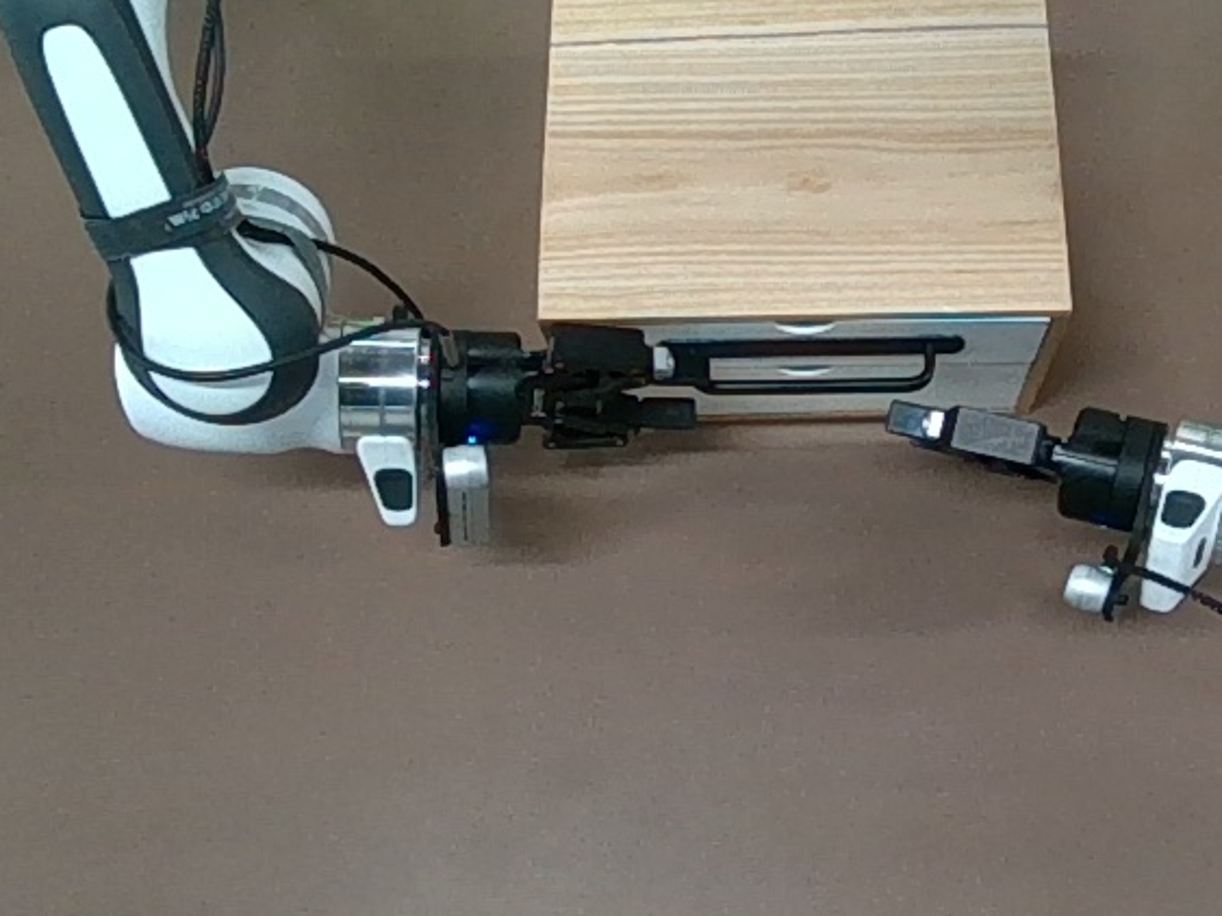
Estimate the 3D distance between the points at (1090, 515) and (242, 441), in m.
0.534
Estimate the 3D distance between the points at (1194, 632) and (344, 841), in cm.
64.3
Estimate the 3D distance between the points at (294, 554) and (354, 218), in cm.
29.1
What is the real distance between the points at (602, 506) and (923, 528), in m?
0.250
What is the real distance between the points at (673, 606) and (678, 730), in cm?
9.3
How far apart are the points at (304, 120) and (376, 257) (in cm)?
14.7
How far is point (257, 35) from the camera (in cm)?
124.0
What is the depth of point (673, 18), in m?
0.987
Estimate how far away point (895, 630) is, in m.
1.067
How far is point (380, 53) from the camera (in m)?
1.232
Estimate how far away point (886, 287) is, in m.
0.923
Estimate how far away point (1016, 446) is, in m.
0.872
